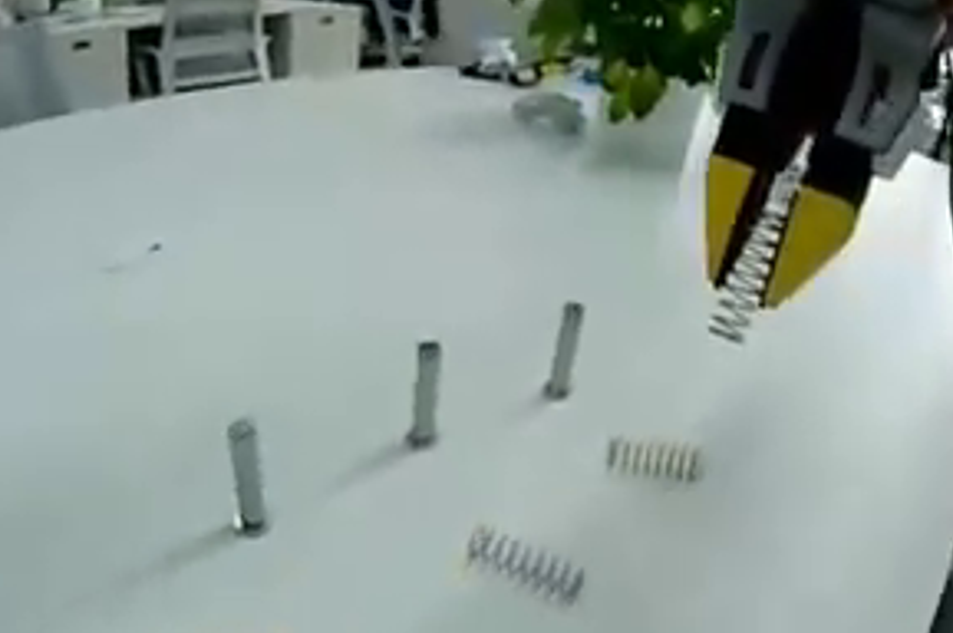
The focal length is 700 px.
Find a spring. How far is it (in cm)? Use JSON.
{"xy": [549, 575], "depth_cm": 29.6}
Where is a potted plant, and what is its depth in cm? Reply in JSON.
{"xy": [638, 8], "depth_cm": 76.5}
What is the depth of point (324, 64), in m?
3.117
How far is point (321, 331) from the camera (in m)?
0.452
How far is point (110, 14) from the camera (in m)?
2.741
